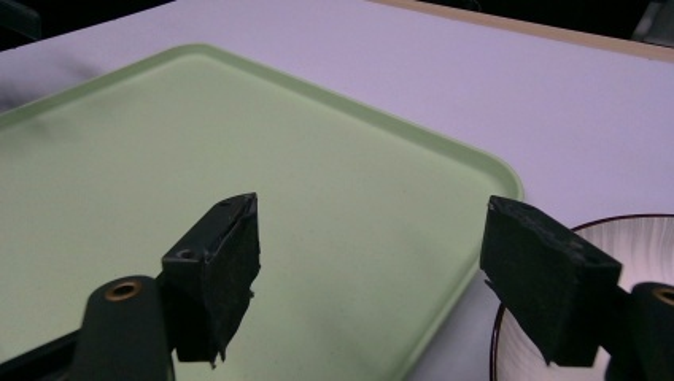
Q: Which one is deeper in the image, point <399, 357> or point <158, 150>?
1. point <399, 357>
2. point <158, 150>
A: 2
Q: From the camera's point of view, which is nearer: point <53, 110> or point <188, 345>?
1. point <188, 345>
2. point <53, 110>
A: 1
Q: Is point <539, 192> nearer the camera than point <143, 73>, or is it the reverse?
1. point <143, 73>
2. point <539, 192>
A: 2
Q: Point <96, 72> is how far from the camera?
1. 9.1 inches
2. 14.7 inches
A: 2
